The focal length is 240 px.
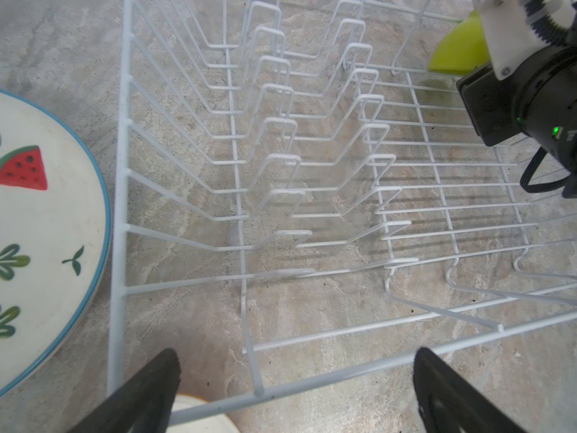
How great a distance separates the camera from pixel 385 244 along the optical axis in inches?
10.42

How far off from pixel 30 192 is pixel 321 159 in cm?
24.5

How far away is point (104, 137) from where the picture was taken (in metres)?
0.23

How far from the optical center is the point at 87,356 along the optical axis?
187 mm

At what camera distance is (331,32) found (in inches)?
13.24

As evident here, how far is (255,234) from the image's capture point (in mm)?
238

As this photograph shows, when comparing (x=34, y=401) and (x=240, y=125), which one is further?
(x=240, y=125)

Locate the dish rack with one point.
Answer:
[121,187]

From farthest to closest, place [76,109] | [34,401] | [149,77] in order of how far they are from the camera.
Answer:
1. [149,77]
2. [76,109]
3. [34,401]

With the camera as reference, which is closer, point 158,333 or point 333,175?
point 158,333

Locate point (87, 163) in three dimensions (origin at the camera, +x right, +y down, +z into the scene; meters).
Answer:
(-0.144, -0.035, 0.180)

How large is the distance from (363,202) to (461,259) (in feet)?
0.45

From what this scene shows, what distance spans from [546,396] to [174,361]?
39.8cm

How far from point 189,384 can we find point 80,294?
0.335ft

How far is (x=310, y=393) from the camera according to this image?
21.0 cm

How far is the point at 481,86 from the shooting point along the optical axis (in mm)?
220

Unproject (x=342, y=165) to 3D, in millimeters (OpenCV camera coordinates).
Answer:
(63, -54, 281)

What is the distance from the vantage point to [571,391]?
266mm
